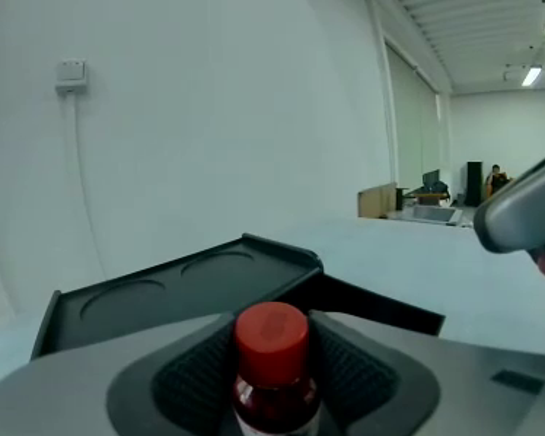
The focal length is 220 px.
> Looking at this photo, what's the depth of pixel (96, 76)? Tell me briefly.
I'd estimate 42.9 centimeters.
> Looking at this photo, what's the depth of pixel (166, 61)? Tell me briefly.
I'd estimate 54.0 centimeters.
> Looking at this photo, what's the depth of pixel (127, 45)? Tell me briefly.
I'd estimate 45.8 centimeters.
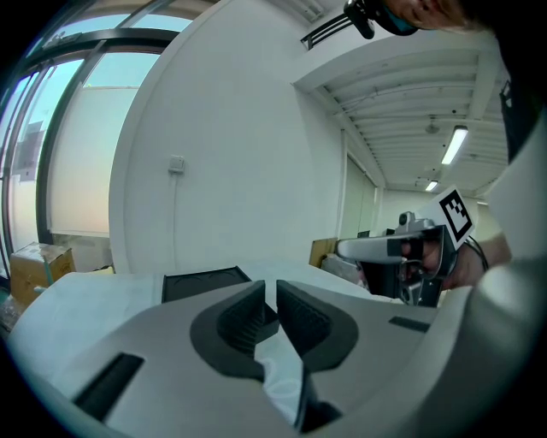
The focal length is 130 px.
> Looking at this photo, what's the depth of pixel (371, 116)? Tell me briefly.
I'd estimate 139.2 centimeters.
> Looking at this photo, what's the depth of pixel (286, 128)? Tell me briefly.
I'd estimate 100.7 centimeters.
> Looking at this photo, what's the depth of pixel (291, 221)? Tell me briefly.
I'd estimate 117.5 centimeters.
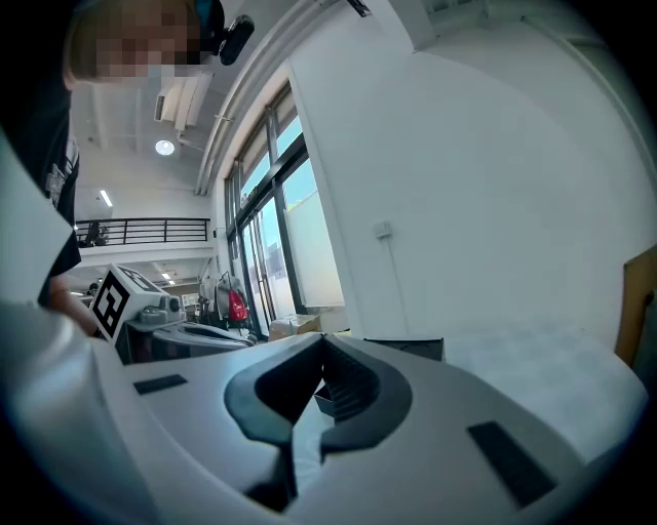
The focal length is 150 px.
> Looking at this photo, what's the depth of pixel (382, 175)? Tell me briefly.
I'd estimate 79.0 centimeters.
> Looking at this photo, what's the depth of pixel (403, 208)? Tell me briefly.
I'd estimate 73.6 centimeters.
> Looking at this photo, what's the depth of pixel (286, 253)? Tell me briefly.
I'd estimate 188.0 centimeters.
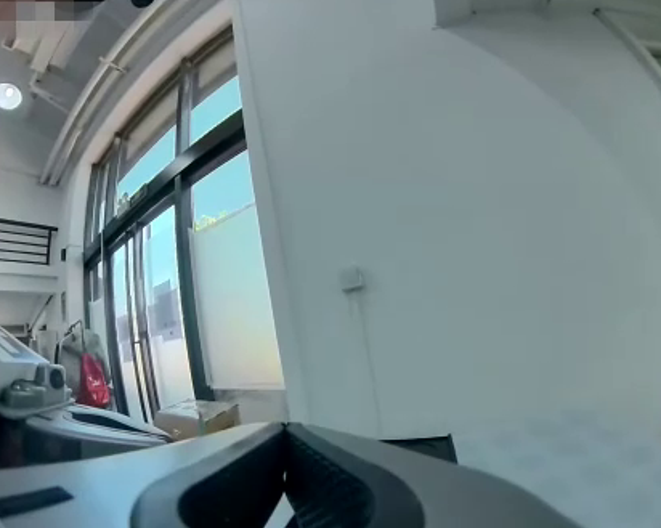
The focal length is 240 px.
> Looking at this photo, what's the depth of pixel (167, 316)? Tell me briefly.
I'd estimate 168.1 centimeters.
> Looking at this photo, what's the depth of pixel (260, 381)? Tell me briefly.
I'd estimate 132.6 centimeters.
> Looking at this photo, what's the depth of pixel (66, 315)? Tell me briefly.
I'd estimate 205.2 centimeters.
